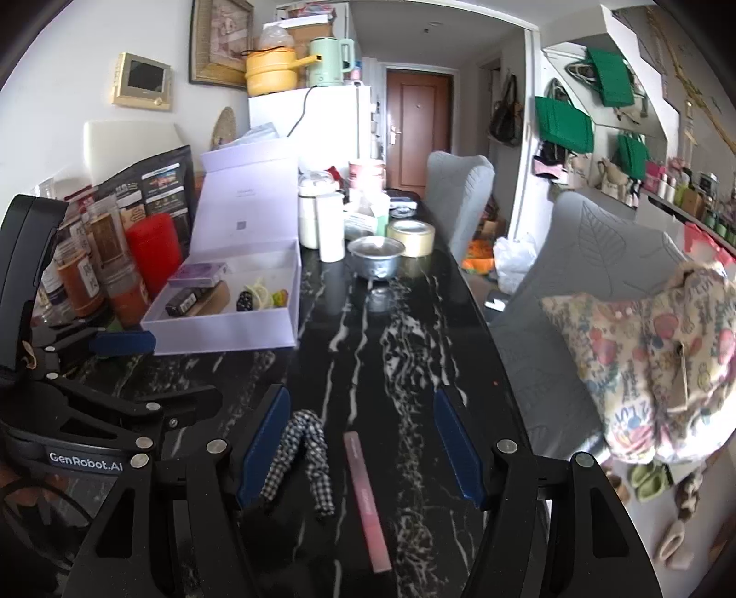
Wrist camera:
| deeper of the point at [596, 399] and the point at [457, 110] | The point at [457, 110] |
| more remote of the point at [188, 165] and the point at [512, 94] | The point at [512, 94] |
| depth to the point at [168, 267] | 42 cm |
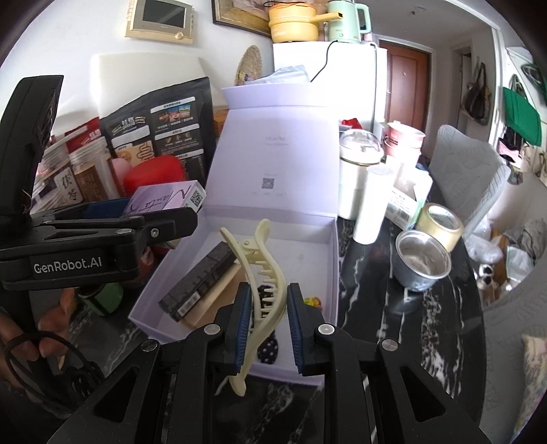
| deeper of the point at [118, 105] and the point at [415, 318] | The point at [118, 105] |
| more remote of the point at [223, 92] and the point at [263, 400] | The point at [223, 92] |
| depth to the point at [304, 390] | 18 cm |
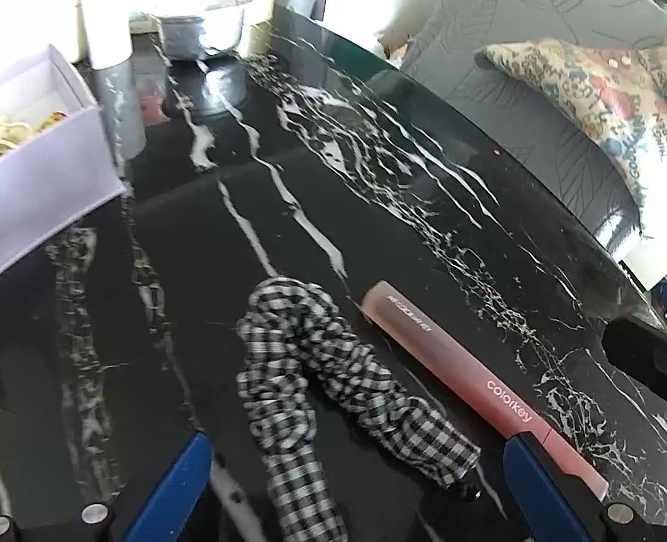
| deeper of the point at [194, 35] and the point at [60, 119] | The point at [194, 35] |
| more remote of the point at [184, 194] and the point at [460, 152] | The point at [460, 152] |
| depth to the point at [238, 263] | 17 cm |
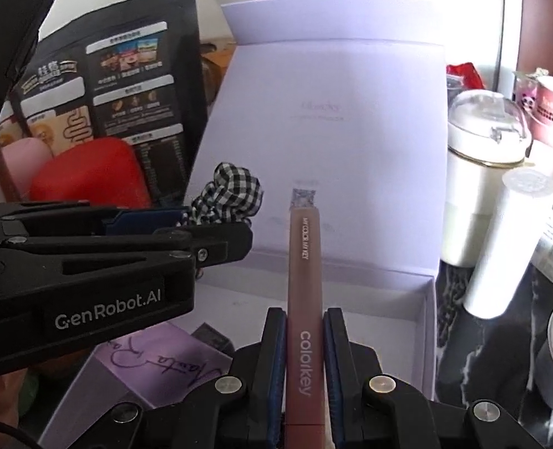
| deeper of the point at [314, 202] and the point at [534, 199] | The point at [314, 202] |
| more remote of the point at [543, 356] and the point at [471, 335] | The point at [471, 335] |
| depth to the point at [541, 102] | 27 cm |
